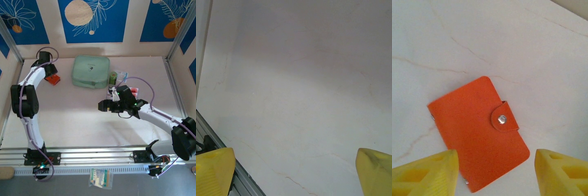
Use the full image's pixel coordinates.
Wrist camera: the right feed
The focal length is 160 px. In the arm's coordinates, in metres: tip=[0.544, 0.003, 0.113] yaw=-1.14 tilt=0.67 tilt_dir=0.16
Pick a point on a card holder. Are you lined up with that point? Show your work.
Card holder: at (479, 149)
Spot straight below the gripper: (481, 145)
Error right in the picture ≈ -0.002 m
Error up in the picture ≈ -0.004 m
Picture right, in the arm's axes = (cos(yaw), sin(yaw)) = (cos(-1.14), sin(-1.14)) = (0.418, -0.909)
Picture up, in the arm's axes = (-sin(yaw), cos(yaw)) = (0.909, 0.418)
Move = error right × picture right + error up × picture up = -0.002 × (0.418, -0.909) + (-0.004) × (0.909, 0.418) = (-0.004, 0.000) m
Target = tip + move = (0.544, 0.003) + (-0.004, 0.000) = (0.540, 0.003) m
Distance to move = √((-0.004)² + 0.000²) = 0.004 m
Lined up (within 0.02 m)? 0.004 < 0.02, so yes
